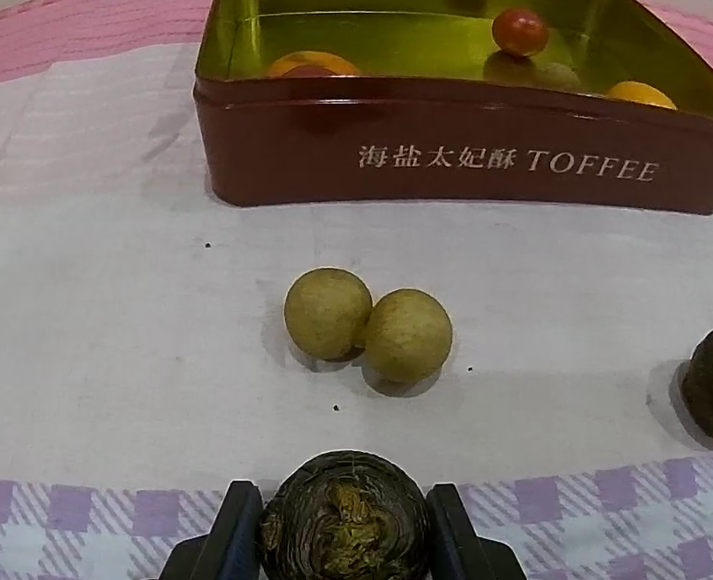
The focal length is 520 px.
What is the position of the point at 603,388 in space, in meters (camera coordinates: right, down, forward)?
(0.077, 0.029, 0.148)

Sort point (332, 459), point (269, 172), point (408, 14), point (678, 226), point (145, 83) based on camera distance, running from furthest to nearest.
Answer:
point (408, 14)
point (145, 83)
point (678, 226)
point (269, 172)
point (332, 459)

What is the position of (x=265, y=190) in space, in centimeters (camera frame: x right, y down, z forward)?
(-3.2, -3.6, 18.0)

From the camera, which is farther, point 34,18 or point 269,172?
point 34,18

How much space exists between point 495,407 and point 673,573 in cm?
7.5

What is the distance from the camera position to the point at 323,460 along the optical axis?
0.359 feet

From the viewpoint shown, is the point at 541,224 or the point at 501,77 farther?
the point at 501,77

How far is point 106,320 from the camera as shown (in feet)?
0.501

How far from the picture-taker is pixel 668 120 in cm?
16.2

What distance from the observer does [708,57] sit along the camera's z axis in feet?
1.085

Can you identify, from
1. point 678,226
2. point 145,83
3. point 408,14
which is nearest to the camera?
point 678,226

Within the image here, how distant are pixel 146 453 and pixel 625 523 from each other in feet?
0.447

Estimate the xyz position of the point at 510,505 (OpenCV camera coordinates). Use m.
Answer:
(0.041, 0.056, 0.125)

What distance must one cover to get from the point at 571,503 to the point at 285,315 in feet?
0.313

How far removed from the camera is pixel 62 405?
0.440ft

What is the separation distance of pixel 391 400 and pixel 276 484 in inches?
1.56

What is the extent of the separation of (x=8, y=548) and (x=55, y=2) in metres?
0.415

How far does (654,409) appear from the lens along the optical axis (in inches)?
5.66

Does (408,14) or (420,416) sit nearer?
(420,416)

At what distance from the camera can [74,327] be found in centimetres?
15.1

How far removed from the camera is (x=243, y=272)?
166mm

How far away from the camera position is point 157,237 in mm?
175

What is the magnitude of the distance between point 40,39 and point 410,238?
0.314 meters
